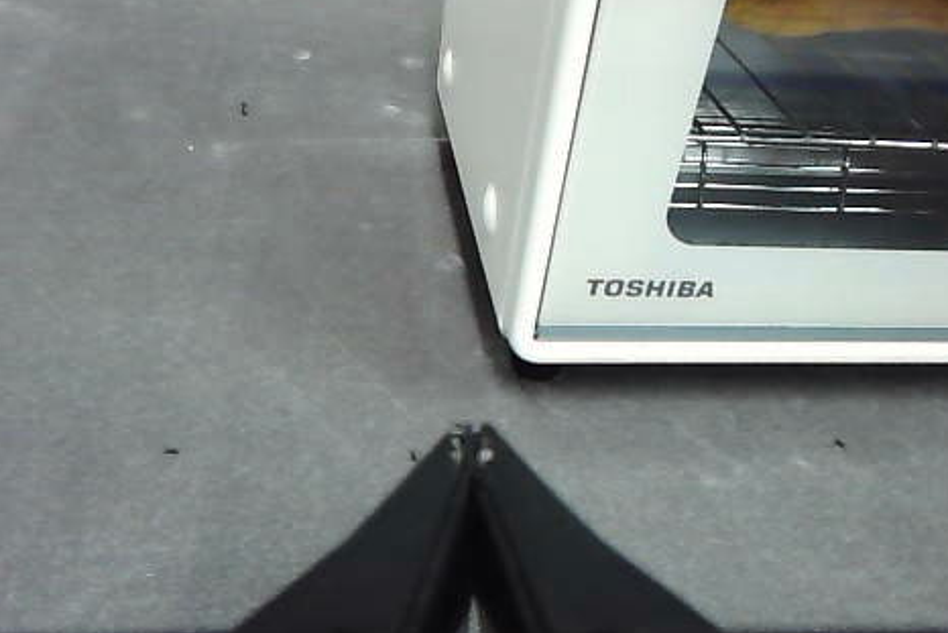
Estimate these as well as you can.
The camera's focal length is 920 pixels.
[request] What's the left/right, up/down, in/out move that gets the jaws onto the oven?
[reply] 4.4 cm to the right, 4.4 cm up and 13.3 cm forward in the gripper frame.
